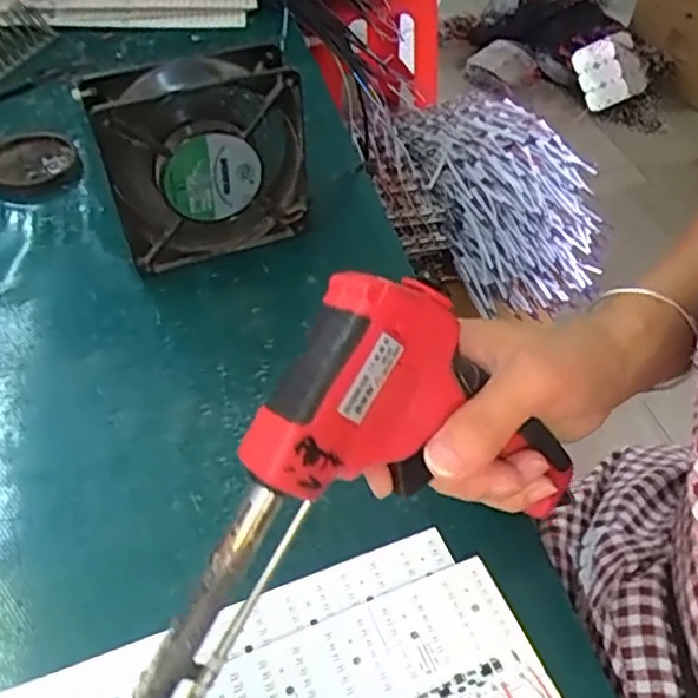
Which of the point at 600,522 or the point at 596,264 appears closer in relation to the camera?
the point at 600,522

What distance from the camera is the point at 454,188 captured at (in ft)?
3.22

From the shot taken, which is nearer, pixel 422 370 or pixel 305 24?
pixel 422 370

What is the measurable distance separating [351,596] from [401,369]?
0.404ft

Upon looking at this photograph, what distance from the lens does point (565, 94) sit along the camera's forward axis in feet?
6.54

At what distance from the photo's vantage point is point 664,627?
34.4 centimetres

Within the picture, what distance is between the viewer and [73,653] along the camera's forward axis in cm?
30.7

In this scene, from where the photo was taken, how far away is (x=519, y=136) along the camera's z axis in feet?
3.29

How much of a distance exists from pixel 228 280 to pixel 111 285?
7.6cm

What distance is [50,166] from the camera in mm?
534

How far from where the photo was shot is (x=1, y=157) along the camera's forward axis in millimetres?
552

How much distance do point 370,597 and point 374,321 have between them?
14.3 cm

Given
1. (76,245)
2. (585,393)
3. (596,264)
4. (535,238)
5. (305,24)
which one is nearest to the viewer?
(585,393)

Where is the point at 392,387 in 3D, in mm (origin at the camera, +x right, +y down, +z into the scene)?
(16, 14, 258)

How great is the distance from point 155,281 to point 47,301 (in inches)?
2.64

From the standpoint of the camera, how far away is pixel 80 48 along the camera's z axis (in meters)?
0.66

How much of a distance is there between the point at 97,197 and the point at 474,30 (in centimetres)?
187.4

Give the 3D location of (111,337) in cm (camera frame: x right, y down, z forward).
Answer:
(-14.4, -0.7, 43.2)

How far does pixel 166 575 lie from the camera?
331 mm

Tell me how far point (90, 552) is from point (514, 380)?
216mm

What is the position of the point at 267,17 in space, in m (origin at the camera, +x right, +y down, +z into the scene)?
(-0.084, -0.339, 0.727)

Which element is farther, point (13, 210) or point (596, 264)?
point (596, 264)

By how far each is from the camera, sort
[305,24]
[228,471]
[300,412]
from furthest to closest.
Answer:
[305,24] > [228,471] > [300,412]
